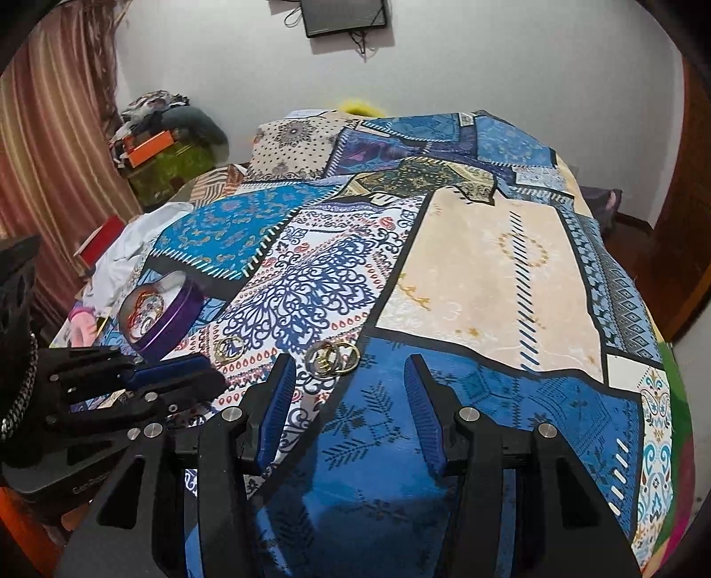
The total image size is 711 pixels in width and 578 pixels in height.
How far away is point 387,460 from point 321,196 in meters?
0.383

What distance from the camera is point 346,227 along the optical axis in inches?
11.56

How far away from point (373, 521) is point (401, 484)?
0.063 feet

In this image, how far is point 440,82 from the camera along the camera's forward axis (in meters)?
0.978

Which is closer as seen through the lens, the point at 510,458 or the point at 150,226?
the point at 510,458

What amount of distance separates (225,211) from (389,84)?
1207mm

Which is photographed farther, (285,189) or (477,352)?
(285,189)

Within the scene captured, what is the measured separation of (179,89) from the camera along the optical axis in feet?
3.847

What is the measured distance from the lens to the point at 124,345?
232 mm

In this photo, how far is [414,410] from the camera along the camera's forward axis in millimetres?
101

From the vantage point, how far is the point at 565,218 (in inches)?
9.74

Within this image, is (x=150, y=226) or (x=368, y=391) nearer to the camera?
(x=368, y=391)

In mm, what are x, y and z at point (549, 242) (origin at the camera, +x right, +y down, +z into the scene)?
(209, -53, 223)

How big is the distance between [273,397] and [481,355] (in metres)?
0.113

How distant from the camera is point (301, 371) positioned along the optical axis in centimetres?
15.0

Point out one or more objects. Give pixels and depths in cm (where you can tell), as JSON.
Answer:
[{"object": "wall screen", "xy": [344, 16]}, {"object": "patchwork bedspread", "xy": [489, 276], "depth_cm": 19.7}]

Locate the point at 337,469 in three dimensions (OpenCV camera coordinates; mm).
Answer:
(-4, 73, 97)

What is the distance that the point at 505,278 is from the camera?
7.72 inches
